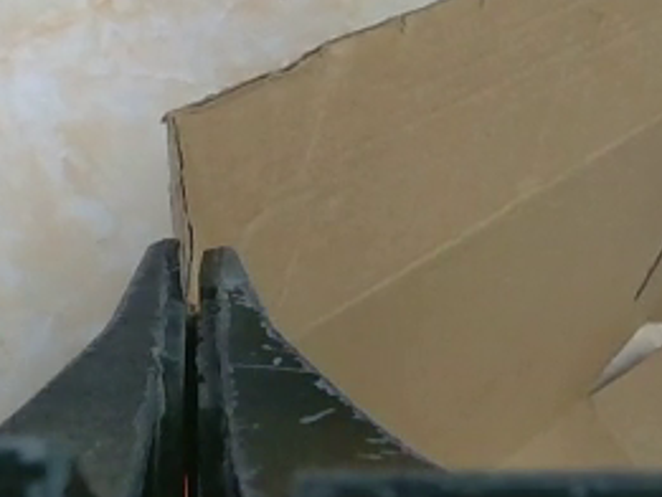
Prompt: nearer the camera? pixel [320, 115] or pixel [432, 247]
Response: Pixel [320, 115]

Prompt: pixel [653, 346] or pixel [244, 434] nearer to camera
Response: Pixel [244, 434]

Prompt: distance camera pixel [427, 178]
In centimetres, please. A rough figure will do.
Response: 23 cm

